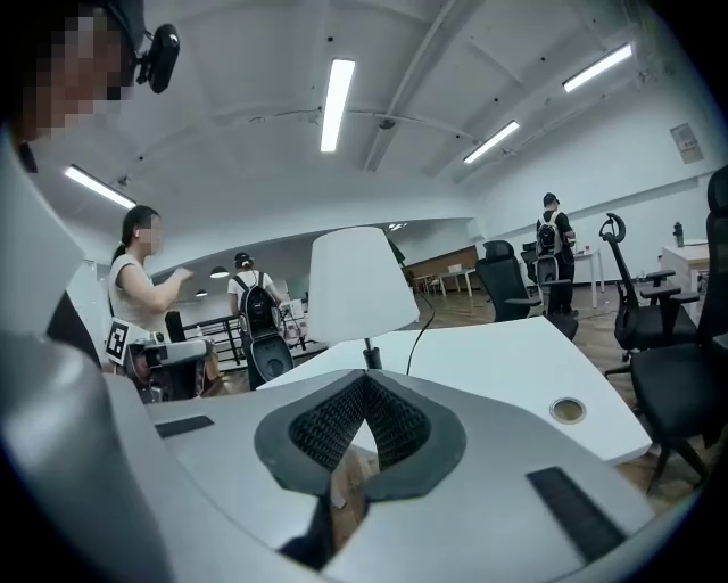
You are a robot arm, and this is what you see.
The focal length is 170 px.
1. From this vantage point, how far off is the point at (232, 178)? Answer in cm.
Around 253.9 centimeters.
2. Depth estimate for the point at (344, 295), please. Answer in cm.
Its depth is about 25.4 centimeters.
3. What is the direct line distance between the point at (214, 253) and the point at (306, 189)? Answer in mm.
It comes to 2145 millimeters.
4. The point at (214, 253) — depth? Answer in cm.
I'd estimate 257.5 centimeters.
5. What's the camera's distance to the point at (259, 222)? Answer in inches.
About 110.8 inches from the camera.
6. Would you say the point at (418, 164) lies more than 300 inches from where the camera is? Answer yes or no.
no
